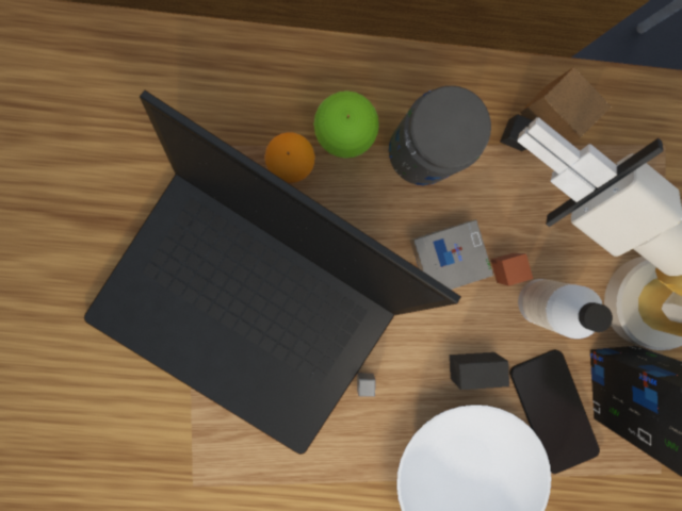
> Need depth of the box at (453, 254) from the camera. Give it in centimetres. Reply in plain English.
61.6cm, roughly.
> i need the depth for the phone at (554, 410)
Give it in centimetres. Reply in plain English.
About 64.9cm from the camera.
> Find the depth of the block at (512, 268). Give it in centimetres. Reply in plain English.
Roughly 60.6cm from the viewpoint.
